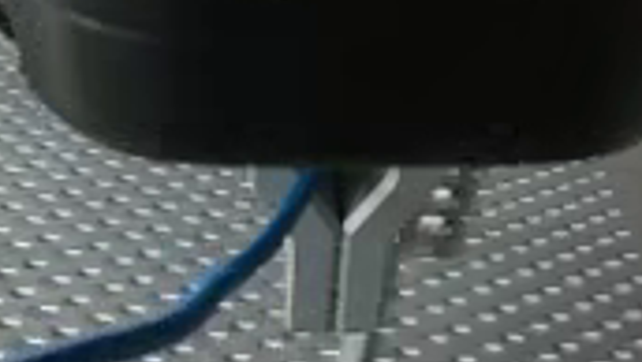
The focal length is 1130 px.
i need the depth for point (x=95, y=173)
Answer in cm.
The camera is 48.8 centimetres from point (x=95, y=173).

How far away from the viewer does point (x=602, y=199) sit? Answer in cm.
Roughly 55.0 centimetres.

Work out which of point (x=487, y=218) and point (x=5, y=222) is closer to the camera.
Point (x=5, y=222) sits closer.

Estimate the camera's range to point (x=345, y=360). Answer in cm.
Estimated at 27.1 centimetres.

Does point (x=386, y=341) fall at a range of less than 20 centimetres from the camera? Write 1 for yes and 0 for no.
0

If you stretched a string from point (x=345, y=360) straight to point (x=602, y=199), how long would it be? Answer in cm.
About 30.8 centimetres, straight-line.

Quick one: depth of point (x=505, y=289)? Answer in cm.
Roughly 45.6 centimetres from the viewpoint.

